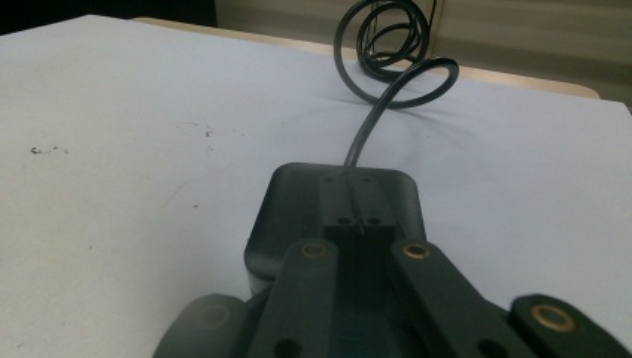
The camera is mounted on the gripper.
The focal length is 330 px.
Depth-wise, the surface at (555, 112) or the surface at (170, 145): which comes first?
The surface at (170, 145).
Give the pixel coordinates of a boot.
I can't spot any boot.
